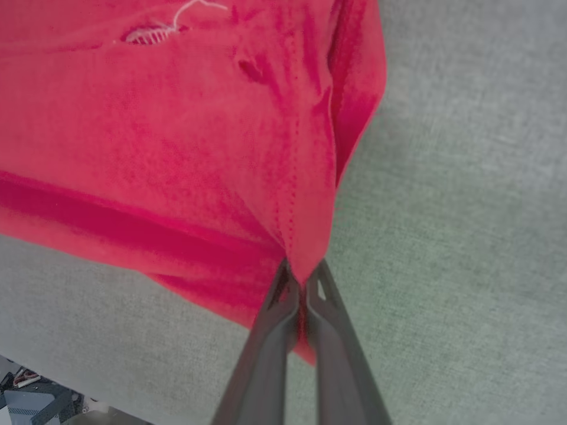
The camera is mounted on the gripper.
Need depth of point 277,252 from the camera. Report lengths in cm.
11.7 cm
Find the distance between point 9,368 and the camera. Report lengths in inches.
17.3 in
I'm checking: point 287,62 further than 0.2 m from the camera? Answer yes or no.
no
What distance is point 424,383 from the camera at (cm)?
12.6 cm
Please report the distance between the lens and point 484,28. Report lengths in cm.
9.7 cm
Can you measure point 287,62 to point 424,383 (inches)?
5.7 in
